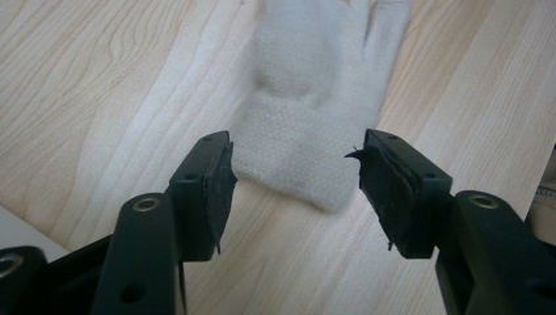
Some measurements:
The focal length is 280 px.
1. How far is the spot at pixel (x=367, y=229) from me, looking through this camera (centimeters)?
16.6 centimeters
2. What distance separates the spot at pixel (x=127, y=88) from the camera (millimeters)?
175 millimeters
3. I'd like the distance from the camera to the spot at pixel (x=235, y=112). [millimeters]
177 millimeters
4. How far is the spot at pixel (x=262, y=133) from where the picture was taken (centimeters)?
15.6 centimeters
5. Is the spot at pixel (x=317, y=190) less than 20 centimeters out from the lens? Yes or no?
yes
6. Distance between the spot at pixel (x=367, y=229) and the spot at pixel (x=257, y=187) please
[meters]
0.069 meters
